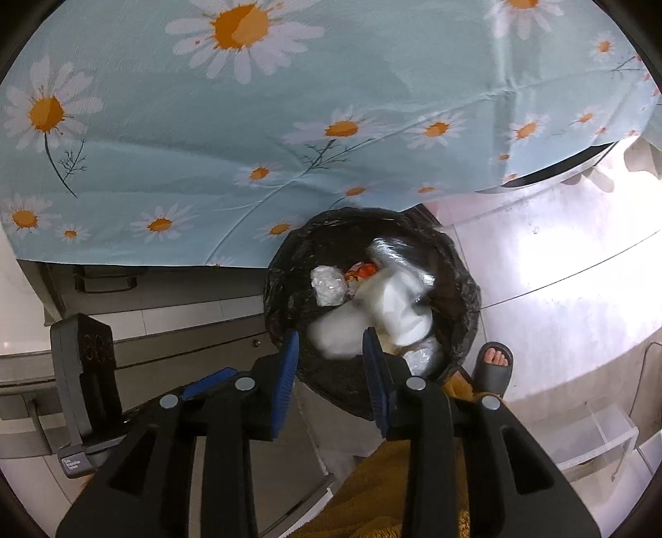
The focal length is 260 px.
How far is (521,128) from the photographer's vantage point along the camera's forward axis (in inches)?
5.94

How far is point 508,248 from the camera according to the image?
0.602 meters

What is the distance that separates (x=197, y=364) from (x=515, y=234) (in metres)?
1.068

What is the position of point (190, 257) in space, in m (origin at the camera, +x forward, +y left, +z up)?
(0.270, 0.163, 0.021)

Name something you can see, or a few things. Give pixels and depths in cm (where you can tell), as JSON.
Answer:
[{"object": "light blue daisy tablecloth", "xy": [290, 104], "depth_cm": 11.2}, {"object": "clear plastic box", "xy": [592, 435]}]

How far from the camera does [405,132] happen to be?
159 mm

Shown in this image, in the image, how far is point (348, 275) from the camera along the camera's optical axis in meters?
0.368

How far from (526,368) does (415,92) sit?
0.829 meters

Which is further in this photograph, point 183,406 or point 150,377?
point 150,377

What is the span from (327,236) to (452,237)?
53.6 centimetres

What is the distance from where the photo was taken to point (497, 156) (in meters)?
0.204

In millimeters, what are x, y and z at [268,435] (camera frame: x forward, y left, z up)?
(65, 18, -49)

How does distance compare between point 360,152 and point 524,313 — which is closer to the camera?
point 360,152

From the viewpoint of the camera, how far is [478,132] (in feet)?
0.530

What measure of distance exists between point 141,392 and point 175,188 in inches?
27.68

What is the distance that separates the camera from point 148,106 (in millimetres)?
76

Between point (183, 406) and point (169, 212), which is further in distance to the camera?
point (169, 212)

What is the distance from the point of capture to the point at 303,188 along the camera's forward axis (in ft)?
0.759
